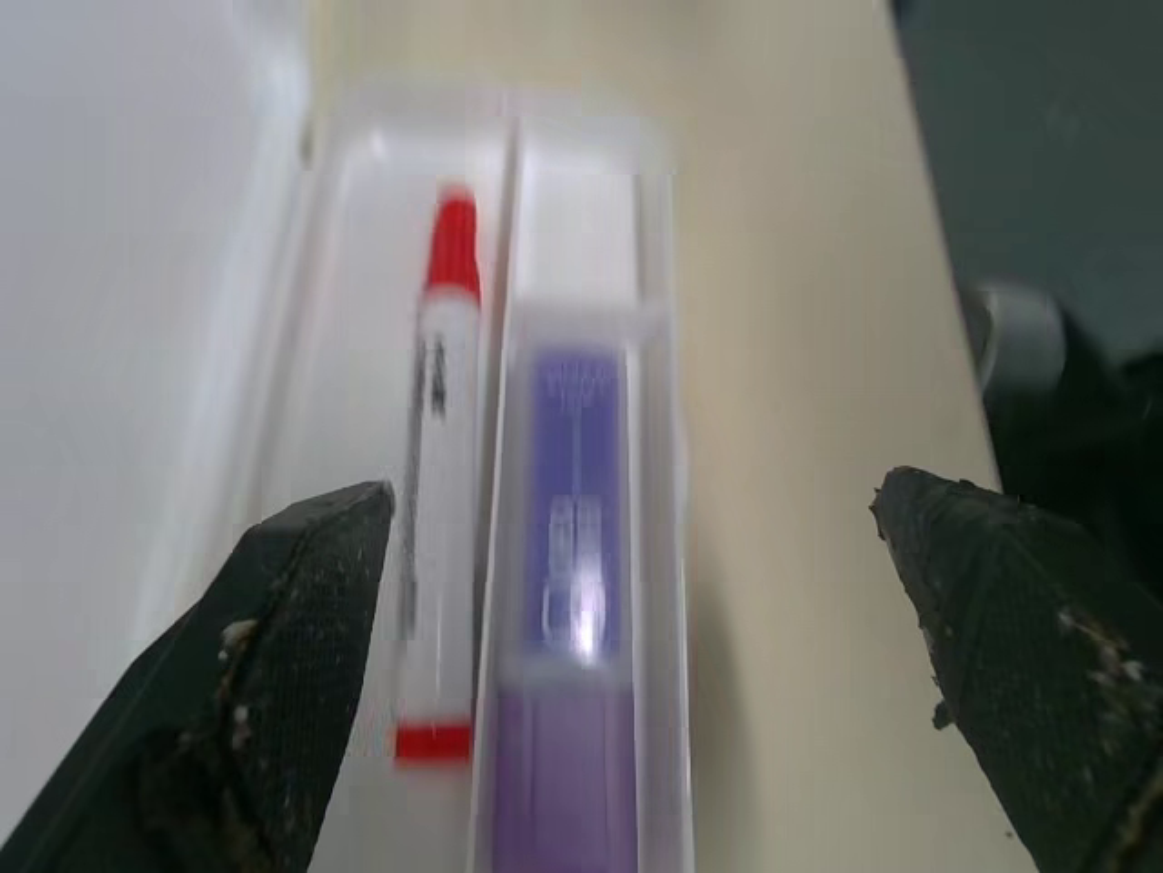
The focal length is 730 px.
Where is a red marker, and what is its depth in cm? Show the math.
Position in the image: (435, 530)
Endpoints: (406, 474), (477, 476)
Apparent span = √((477 - 406)² + (476 - 474)²) = 71 px
Physical span ≈ 1.5 cm
Distance = focal length × physical span / apparent span = 730 × 1.5 / 71 = 15.4 cm
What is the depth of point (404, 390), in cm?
16.5
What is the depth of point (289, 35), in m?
0.194
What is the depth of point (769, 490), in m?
0.171
